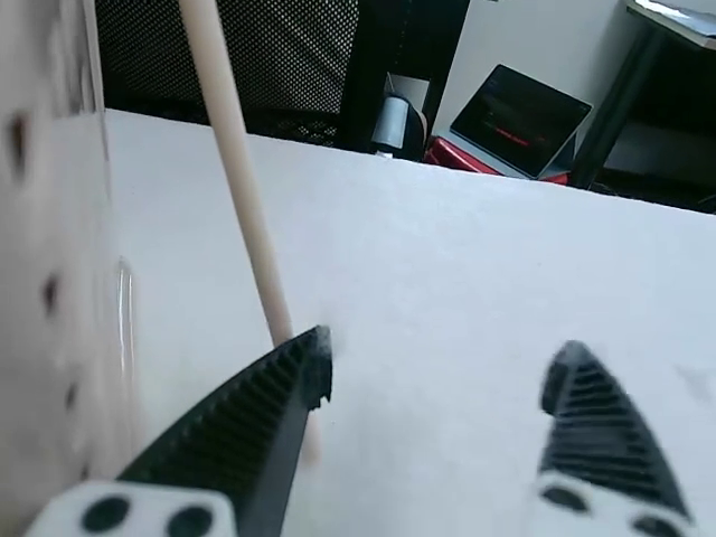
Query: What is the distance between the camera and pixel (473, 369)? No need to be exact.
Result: 7 inches.
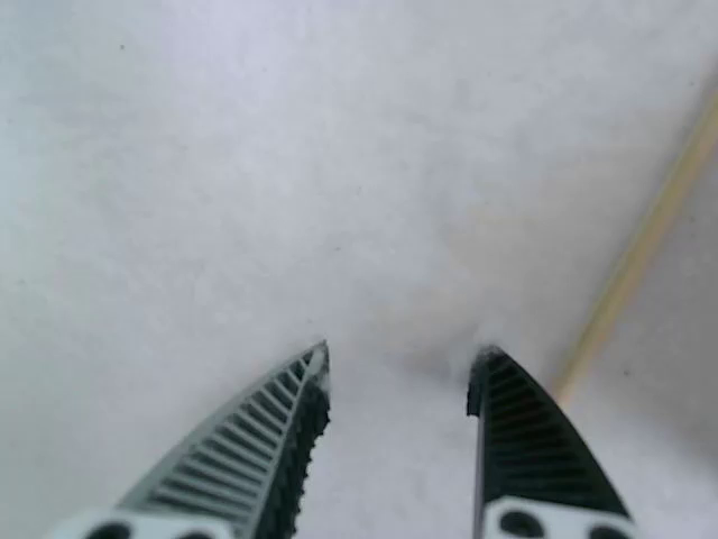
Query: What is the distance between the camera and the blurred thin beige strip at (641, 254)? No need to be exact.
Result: 5 inches.
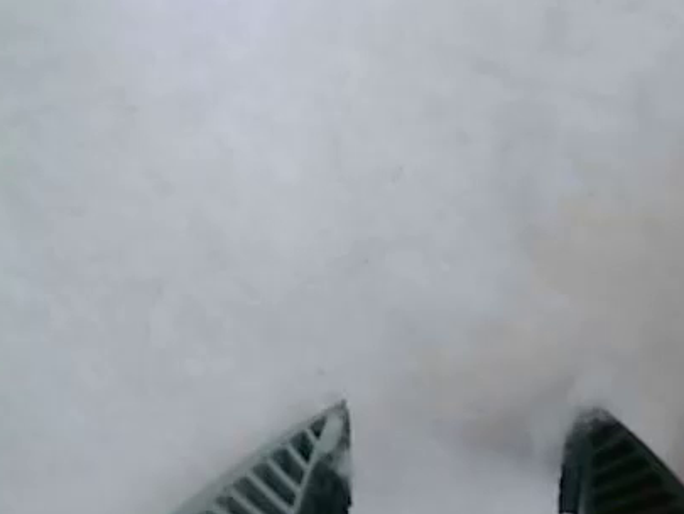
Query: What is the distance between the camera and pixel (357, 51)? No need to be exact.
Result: 5 inches.
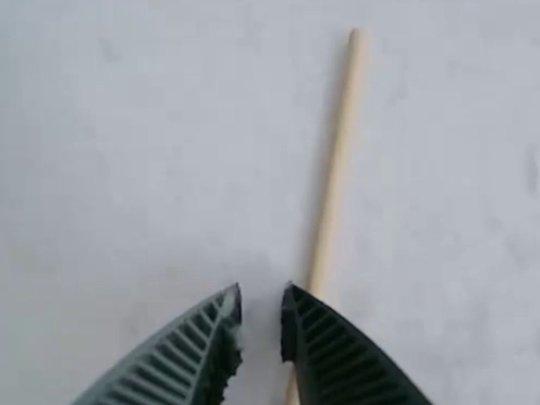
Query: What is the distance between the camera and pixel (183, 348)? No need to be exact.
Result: 4 inches.
